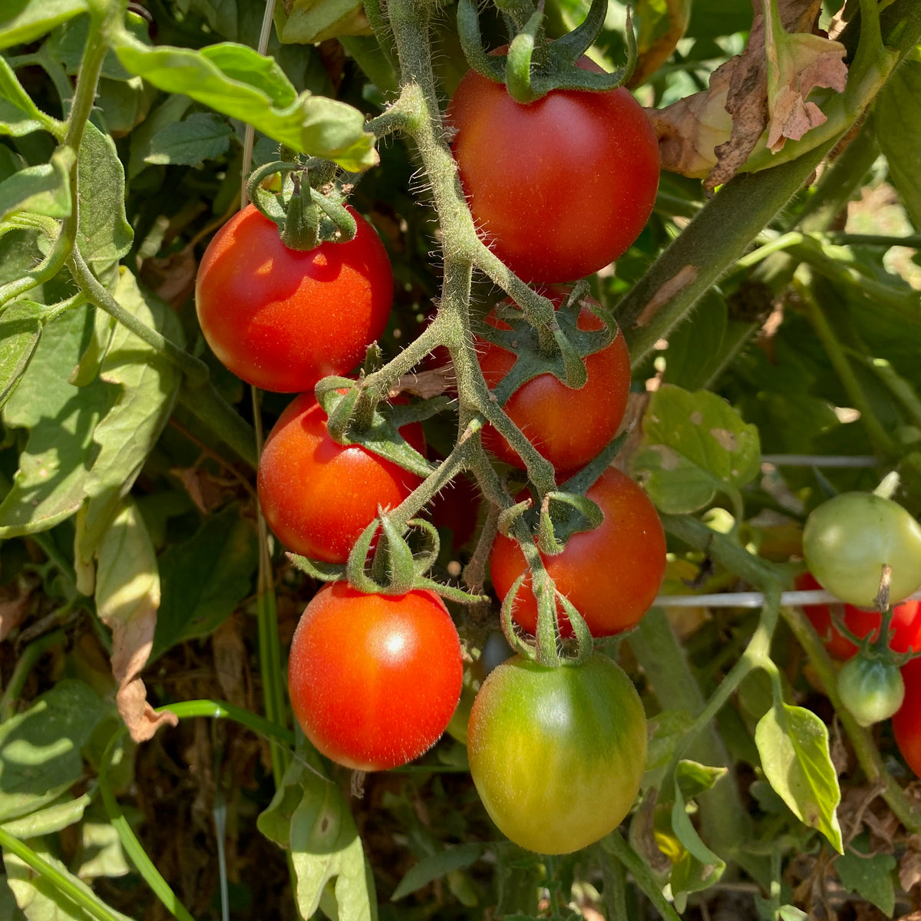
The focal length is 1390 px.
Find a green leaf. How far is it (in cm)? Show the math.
Location: (128, 411)
Edges: (87, 591), (153, 295)
Size in pixels = √((153 - 87)² + (591 - 295)²) = 303 px
Physical size ≈ 6.6 cm
Distance = focal length × physical size / size in pixels = 1390 × 6.6 / 303 = 30.3 cm
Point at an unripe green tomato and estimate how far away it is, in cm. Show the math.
Location: (557, 750)
Edges: (552, 852), (562, 666)
Size in pixels = √((562 - 552)² + (852 - 666)²) = 186 px
Physical size ≈ 3.5 cm
Distance = focal length × physical size / size in pixels = 1390 × 3.5 / 186 = 26.2 cm
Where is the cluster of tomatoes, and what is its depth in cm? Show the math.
Location: (340, 492)
Edges: (461, 83), (516, 840)
Size in pixels = √((516 - 461)² + (840 - 83)²) = 759 px
Physical size ≈ 14.6 cm
Distance = focal length × physical size / size in pixels = 1390 × 14.6 / 759 = 26.7 cm
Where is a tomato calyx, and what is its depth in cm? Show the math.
Location: (546, 341)
Edges: (482, 338), (616, 325)
Size in pixels = √((616 - 482)² + (338 - 325)²) = 135 px
Physical size ≈ 2.6 cm
Distance = focal length × physical size / size in pixels = 1390 × 2.6 / 135 = 26.8 cm
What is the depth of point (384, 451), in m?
0.266
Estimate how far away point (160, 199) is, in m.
0.357
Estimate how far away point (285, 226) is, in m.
0.261
